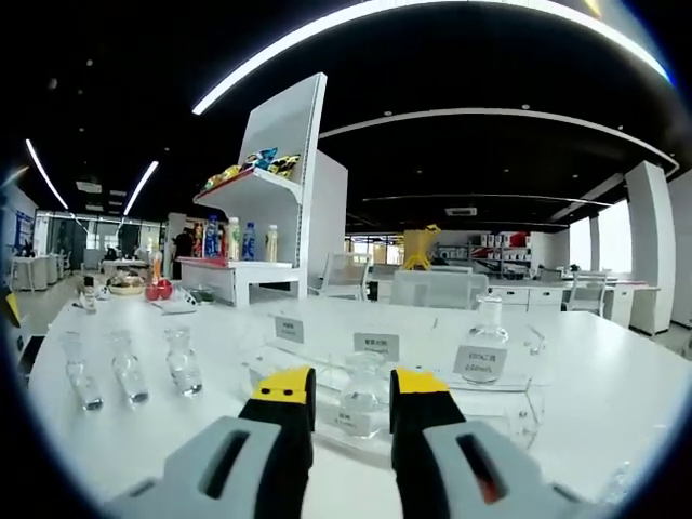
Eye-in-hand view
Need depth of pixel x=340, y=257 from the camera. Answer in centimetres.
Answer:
194.7 centimetres
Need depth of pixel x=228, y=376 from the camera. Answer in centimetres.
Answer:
28.2 centimetres
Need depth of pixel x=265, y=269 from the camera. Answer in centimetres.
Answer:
87.3 centimetres
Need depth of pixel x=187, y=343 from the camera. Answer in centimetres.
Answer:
21.9 centimetres
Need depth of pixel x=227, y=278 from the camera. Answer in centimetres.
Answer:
76.8 centimetres
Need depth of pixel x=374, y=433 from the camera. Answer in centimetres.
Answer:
16.8 centimetres
